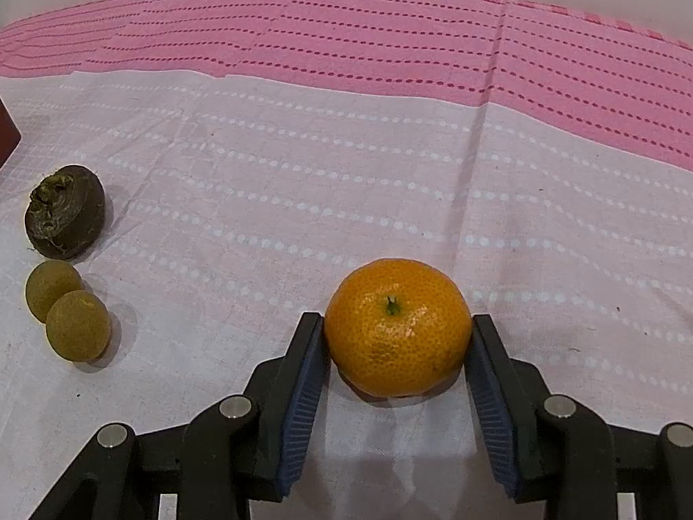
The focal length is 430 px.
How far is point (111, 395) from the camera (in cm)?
10.9
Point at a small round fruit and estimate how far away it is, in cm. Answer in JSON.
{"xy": [76, 325], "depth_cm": 10.6}
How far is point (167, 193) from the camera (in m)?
0.165
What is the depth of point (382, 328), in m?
0.100
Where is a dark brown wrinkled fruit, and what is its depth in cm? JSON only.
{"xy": [65, 216], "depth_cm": 13.2}
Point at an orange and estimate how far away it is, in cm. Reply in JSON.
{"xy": [397, 325], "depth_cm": 9.9}
